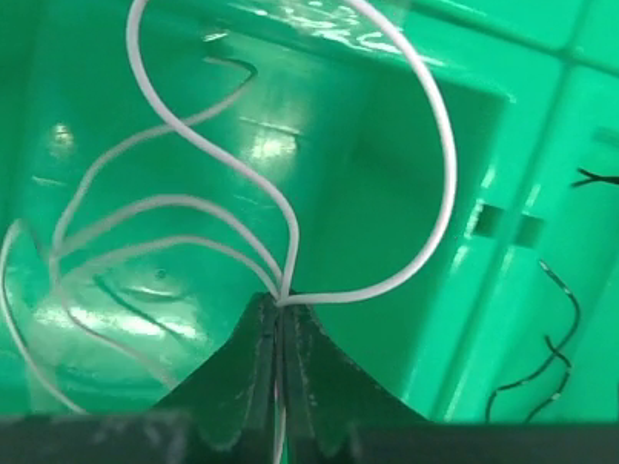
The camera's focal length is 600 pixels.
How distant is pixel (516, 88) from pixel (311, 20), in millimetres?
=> 44 mm
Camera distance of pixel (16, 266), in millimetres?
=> 179 mm
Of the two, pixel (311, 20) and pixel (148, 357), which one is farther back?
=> pixel (148, 357)
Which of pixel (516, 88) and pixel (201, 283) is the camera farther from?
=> pixel (201, 283)
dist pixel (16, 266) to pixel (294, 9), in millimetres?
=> 125 mm
